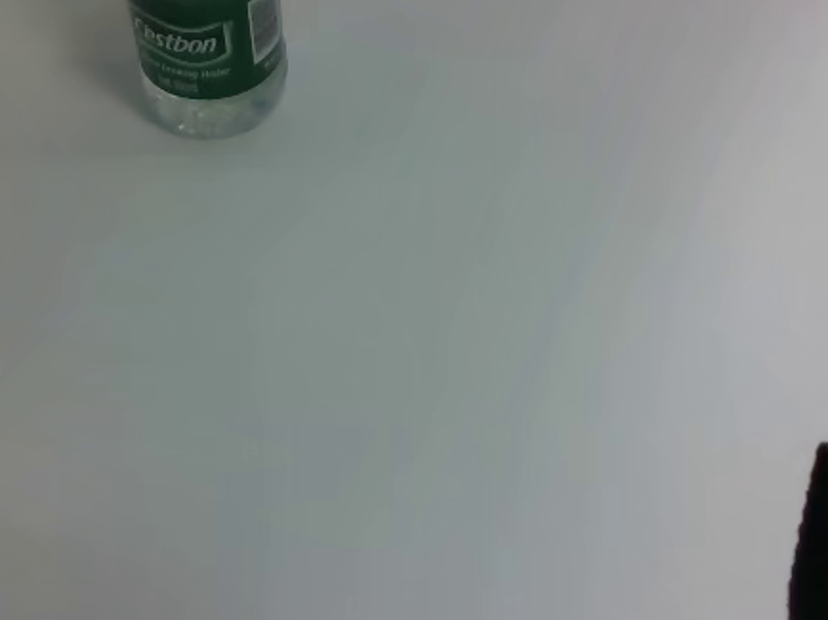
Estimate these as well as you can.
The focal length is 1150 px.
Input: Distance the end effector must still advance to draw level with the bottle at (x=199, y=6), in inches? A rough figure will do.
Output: 13
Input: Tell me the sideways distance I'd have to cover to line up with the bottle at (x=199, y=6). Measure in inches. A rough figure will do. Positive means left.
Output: +2
